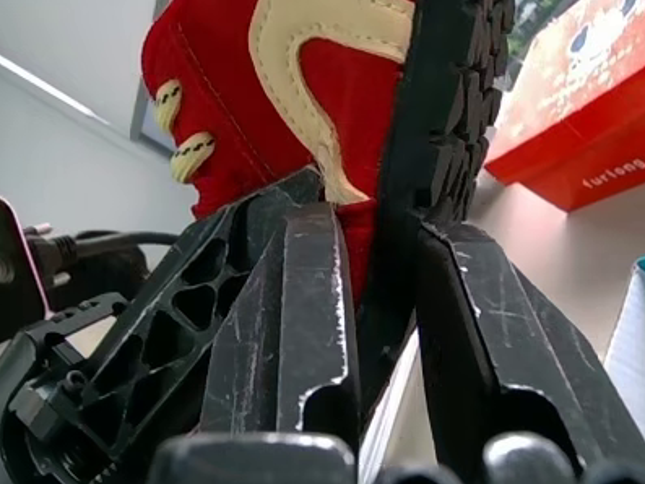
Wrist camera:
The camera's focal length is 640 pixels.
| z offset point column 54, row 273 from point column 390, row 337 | 0.091 meters |
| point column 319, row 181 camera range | 0.114 meters |
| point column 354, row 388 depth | 0.062 meters |
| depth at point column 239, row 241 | 0.117 meters |
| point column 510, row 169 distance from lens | 0.527 meters |
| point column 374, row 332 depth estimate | 0.105 meters |
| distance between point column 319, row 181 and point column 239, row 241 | 0.018 meters |
